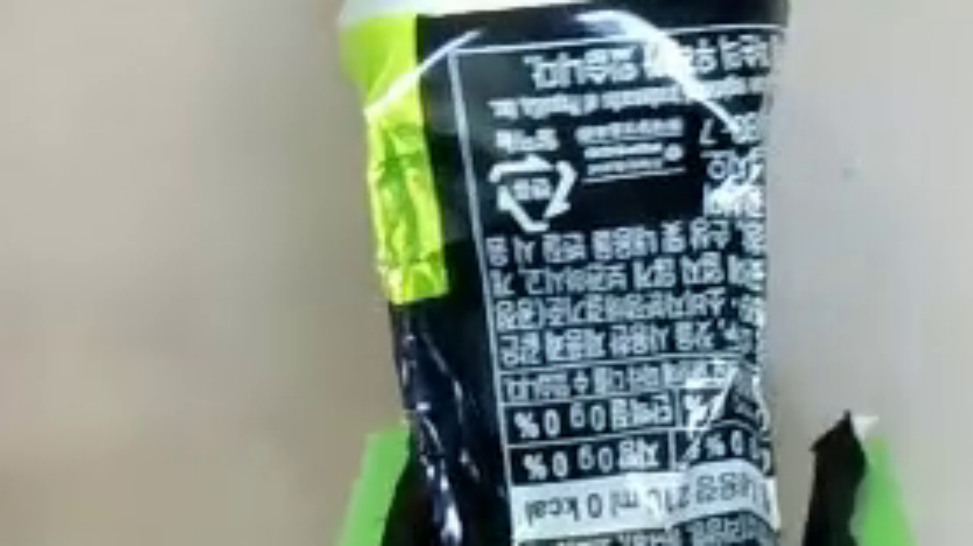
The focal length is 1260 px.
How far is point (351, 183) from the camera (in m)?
0.161
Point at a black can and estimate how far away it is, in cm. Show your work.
Location: (582, 400)
Edges: (413, 453), (769, 427)
Span in the image = sqrt((769 - 413)**2 + (453 - 427)**2) = 357 px
Actual span ~ 3.7 cm
Depth = focal length * actual span / span in the image = 1260 * 3.7 / 357 = 13.1 cm
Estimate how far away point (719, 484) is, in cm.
12.8
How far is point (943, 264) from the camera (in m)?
0.172
